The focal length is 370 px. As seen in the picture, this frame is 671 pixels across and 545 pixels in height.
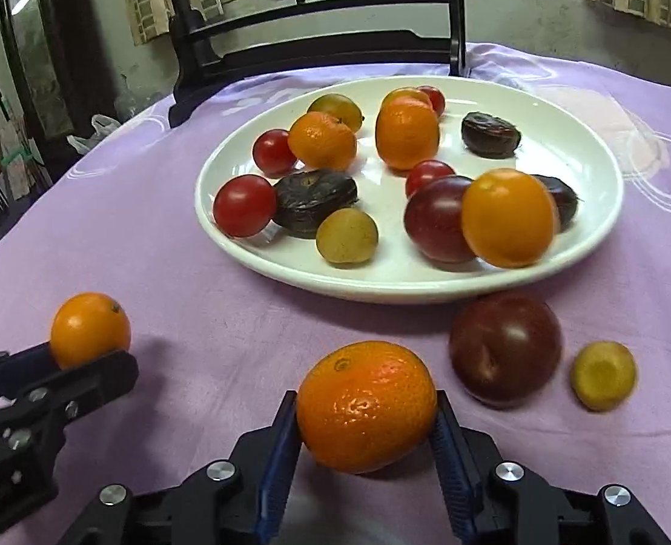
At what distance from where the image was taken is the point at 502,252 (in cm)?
11.8

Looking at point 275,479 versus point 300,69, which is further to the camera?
point 300,69

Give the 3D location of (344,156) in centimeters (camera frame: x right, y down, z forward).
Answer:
(0.5, -7.1, 22.0)

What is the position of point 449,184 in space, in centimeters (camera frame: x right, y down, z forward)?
(4.8, -3.8, 15.0)

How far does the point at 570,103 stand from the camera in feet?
0.907

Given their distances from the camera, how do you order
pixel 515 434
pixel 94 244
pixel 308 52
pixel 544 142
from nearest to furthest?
pixel 515 434 < pixel 544 142 < pixel 94 244 < pixel 308 52

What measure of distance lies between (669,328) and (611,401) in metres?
0.068

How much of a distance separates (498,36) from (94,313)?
1.042m

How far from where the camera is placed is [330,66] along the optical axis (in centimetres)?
39.1

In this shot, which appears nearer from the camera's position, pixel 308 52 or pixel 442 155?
pixel 442 155

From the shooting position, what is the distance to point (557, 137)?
0.219 m

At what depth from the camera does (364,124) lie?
0.286 metres

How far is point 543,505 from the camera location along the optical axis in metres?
0.056

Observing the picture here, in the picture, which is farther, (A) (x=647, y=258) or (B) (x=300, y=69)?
(B) (x=300, y=69)

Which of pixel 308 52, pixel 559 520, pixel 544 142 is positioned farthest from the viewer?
pixel 308 52

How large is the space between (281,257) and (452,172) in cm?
9.6

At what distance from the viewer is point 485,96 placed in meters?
0.265

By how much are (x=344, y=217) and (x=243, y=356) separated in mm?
76

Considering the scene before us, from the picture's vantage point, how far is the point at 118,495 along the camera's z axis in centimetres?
6.1

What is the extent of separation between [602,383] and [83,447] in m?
0.230

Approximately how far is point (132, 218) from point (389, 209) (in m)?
0.203

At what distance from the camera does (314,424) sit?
10.0 centimetres

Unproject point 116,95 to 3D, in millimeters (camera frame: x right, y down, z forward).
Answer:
(-940, -767, 1263)
